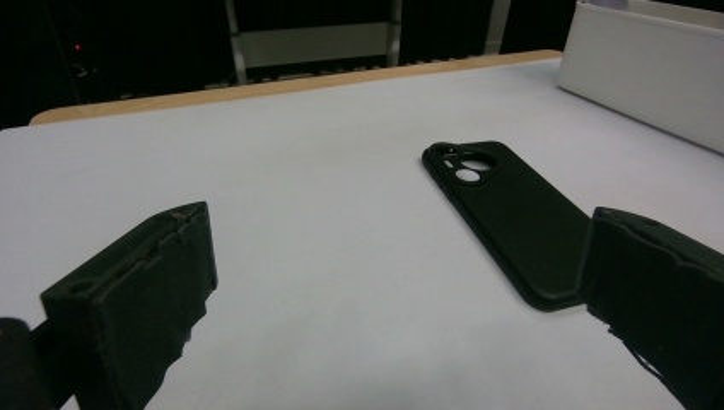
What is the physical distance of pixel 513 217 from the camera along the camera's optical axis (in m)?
0.238

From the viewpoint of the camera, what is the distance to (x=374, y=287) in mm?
202

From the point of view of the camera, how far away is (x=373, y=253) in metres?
0.223

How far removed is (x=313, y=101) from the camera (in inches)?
15.93

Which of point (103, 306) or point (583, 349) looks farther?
point (583, 349)

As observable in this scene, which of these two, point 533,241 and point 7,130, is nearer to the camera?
point 533,241

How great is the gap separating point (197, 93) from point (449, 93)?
312mm

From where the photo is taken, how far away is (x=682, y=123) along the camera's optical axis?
1.144 feet

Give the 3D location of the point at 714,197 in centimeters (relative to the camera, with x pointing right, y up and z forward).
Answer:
(26.9, 0.6, 28.1)

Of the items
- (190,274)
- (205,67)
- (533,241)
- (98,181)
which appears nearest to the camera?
(190,274)

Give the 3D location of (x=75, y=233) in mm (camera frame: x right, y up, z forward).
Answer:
(-178, -17, 228)

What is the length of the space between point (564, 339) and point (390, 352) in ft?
0.283

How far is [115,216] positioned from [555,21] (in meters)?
1.417

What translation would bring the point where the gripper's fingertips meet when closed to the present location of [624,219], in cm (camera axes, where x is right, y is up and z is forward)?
(4.7, 0.4, -3.4)

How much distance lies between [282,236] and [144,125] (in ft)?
0.707

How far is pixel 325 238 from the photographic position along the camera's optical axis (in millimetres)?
232

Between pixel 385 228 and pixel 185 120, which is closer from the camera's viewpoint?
pixel 385 228

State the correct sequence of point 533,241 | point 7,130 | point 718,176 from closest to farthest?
1. point 533,241
2. point 718,176
3. point 7,130

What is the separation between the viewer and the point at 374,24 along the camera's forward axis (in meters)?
1.758

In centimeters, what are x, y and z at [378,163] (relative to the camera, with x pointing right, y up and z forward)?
(1.3, 3.5, 30.5)

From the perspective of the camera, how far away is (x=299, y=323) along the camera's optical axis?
18.3cm

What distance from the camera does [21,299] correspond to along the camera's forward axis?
0.617 feet

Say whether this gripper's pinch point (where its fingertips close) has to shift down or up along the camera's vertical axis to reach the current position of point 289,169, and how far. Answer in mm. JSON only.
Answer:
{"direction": "up", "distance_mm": 36}

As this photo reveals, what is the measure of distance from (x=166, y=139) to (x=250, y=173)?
0.102 meters

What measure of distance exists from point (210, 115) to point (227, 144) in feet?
0.223

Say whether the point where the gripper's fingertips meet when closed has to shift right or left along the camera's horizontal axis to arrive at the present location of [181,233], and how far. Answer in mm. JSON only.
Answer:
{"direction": "left", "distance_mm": 46}

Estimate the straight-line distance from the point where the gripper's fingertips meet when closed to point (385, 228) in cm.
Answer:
12.8
